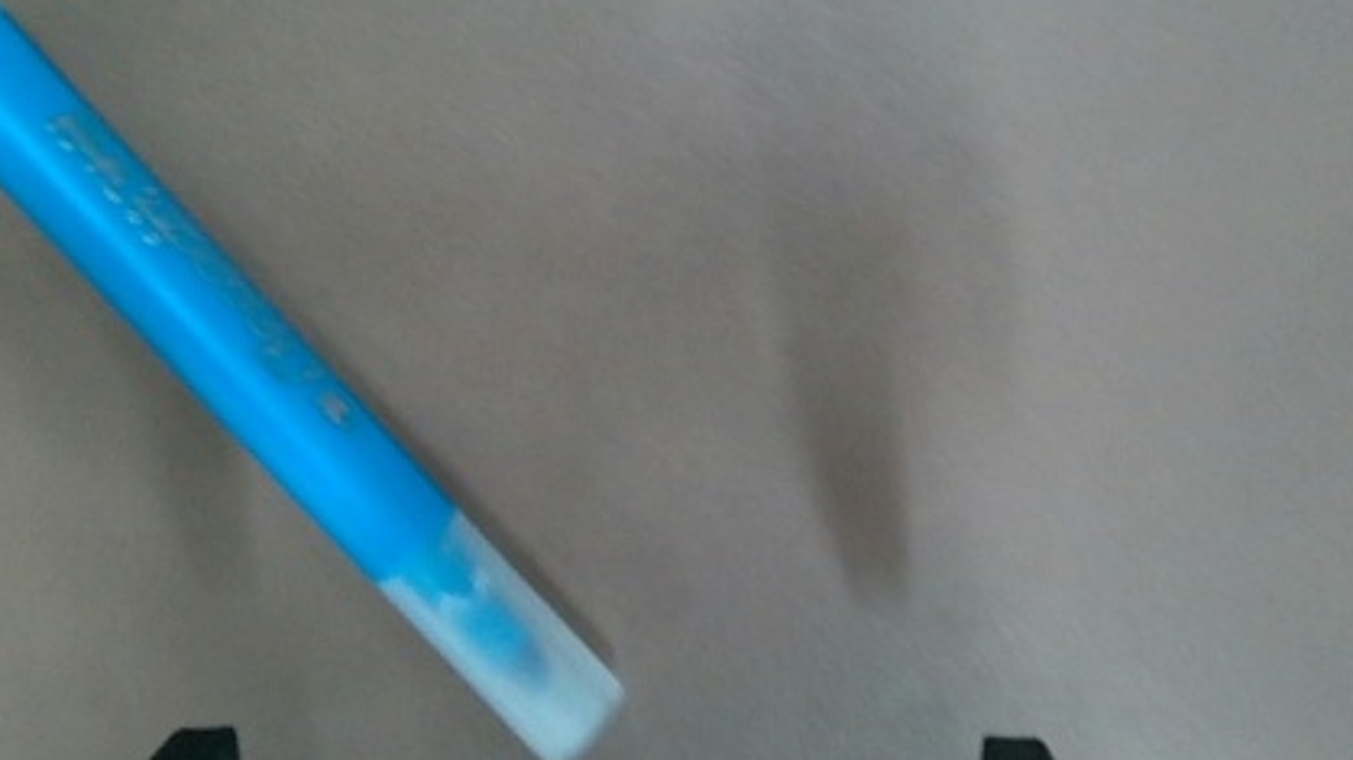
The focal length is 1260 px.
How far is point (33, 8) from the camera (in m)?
0.16
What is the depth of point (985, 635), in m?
0.18
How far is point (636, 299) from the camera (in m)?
0.17
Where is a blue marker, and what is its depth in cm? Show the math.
Pixel: (215, 341)
Edges: (203, 402), (291, 321)
Apparent size = sqrt((291 - 203)**2 + (402 - 321)**2) = 120 px
True size ~ 1.5 cm
Depth = focal length * true size / apparent size = 1260 * 1.5 / 120 = 15.8 cm
